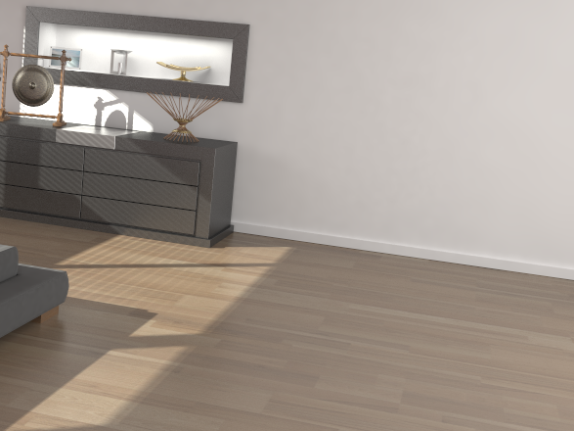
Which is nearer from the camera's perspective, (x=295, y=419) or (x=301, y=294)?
(x=295, y=419)

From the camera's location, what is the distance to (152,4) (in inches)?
224

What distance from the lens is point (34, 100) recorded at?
561 cm

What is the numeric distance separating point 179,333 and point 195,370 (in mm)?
420

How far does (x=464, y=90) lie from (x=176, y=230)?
1973 millimetres

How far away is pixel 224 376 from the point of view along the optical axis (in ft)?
10.6

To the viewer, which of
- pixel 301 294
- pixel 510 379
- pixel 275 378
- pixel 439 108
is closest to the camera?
pixel 275 378

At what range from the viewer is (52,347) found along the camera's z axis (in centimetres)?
335

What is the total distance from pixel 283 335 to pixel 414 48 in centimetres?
238

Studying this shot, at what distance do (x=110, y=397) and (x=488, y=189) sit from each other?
10.5 feet

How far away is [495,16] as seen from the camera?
5.26 m

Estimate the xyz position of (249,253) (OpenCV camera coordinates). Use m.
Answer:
(-0.23, 0.23, 5.24)

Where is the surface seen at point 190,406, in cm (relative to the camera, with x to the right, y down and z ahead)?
(-33, 64, 295)

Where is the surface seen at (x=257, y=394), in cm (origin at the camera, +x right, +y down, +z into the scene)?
(-11, 63, 311)

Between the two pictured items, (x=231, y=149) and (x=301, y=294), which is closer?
(x=301, y=294)

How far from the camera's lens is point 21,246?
15.9 ft

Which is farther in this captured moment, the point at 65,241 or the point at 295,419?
the point at 65,241

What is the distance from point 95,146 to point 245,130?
3.27ft

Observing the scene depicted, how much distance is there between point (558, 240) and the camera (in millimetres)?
5397

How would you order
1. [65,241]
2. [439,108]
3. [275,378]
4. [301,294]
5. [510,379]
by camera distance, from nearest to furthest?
1. [275,378]
2. [510,379]
3. [301,294]
4. [65,241]
5. [439,108]

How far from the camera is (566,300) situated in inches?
193

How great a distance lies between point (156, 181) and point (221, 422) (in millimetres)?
2661

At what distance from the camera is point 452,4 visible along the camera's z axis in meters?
5.30
